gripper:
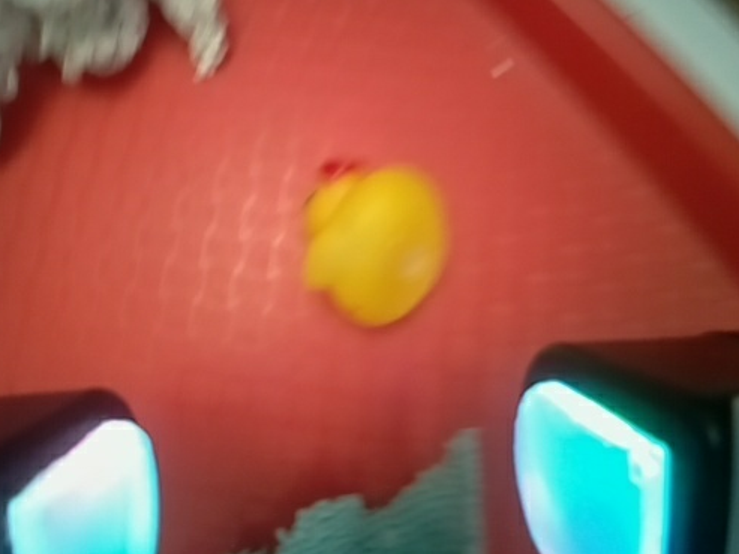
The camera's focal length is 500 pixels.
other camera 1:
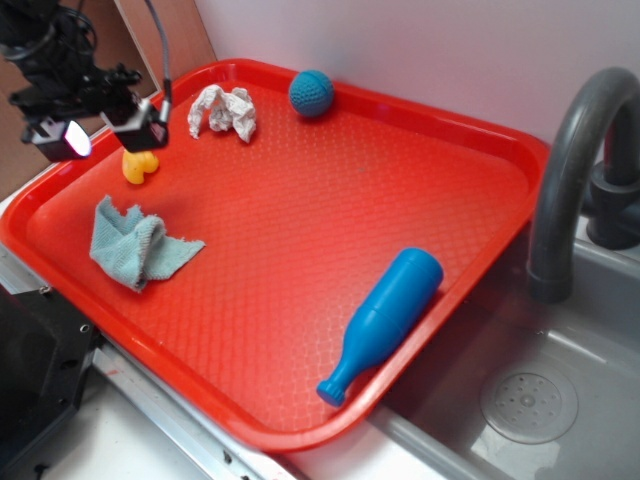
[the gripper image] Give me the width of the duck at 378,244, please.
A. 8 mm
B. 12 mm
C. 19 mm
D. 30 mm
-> D. 30 mm
